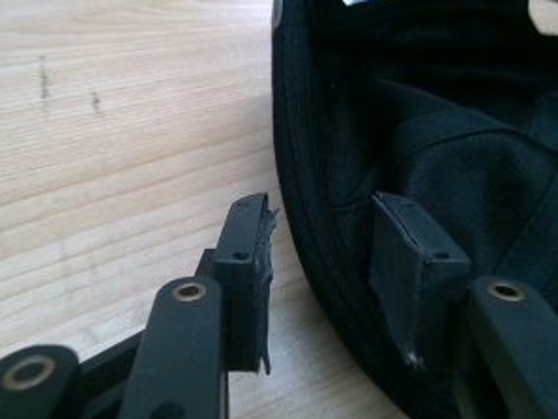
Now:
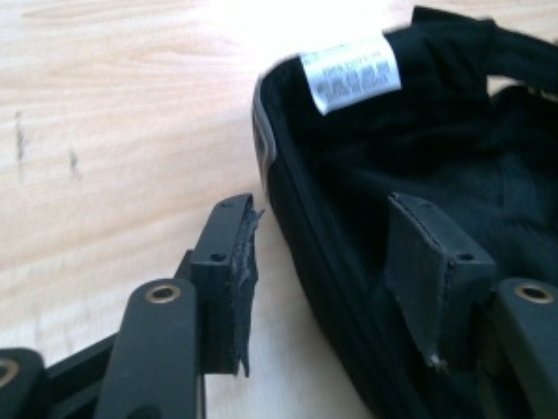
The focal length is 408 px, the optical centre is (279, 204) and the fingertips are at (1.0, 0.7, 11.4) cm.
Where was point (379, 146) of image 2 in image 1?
[416, 70]
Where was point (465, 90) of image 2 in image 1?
[502, 2]
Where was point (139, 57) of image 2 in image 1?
[159, 4]
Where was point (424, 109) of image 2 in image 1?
[461, 28]
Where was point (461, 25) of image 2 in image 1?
out of view
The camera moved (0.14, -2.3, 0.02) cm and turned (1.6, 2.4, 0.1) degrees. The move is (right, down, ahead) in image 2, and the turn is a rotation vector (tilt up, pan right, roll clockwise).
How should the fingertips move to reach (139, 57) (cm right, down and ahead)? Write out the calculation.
Match in image 1: (159, 4)
Lens distortion: small
Without the rotation = (159, 4) rotated by (-1.6, -2.4, -0.1) degrees = (142, 16)
Disparity in y = 16 - 57 = -41 px
Pixels from centre = 16 - 204 = -188 px
Depth = (focal length * move down - pixels from centre * move ahead) / disparity = (408 * (-2.3) - (-188) * 0.02) / (-41) = (-938.4 - (-3.76)) / (-41) = -934.64 / (-41) = 22.8 cm
Right of the camera = (x - centre x) * depth / focal length = (139 - 279) * 22.8 / 408 = -7.8 cm
Down from the camera = (y - centre y) * depth / focal length = (57 - 204) * 22.8 / 408 = -8.2 cm
From the fingertips = (right, down, depth) - fingertips = (-7.8, -8.2, 22.8) - (1.0, 0.7, 11.4) = (-8.8, -8.9, 11.4) cm
Is that point where the fingertips would close? no
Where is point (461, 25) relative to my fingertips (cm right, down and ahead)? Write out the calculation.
Match in image 1: out of view, so can't triangulate
Depth by eye ≈ 13.8 cm
Right of the camera = (x - centre x) * depth / focal length = (461 - 279) * 13.8 / 408 = 6.2 cm
Down from the camera = (y - centre y) * depth / focal length = (25 - 204) * 13.8 / 408 = -6.1 cm
From the fingertips = (right, down, depth) - fingertips = (6.2, -6.1, 13.8) - (1.0, 0.7, 11.4) = (5.2, -6.8, 2.4) cm
Is that point where the fingertips would close? no
